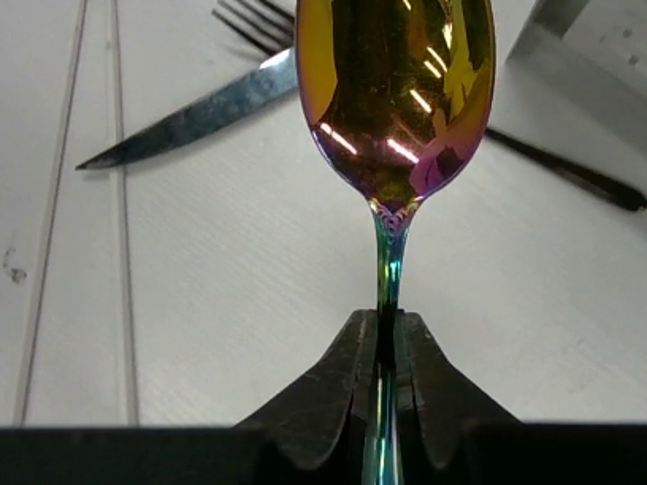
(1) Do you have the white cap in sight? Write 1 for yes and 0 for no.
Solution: 0
(2) Let me know the depth of the spot at (467, 186). Round it.
Solution: About 28 cm
(3) Where in the image do you see the iridescent spoon, and how far from the camera (in centimeters)?
Solution: (394, 35), 11 cm
(4) What's the spatial distance between the spot at (302, 140) and the spot at (2, 365)? Round it.
Solution: About 17 cm
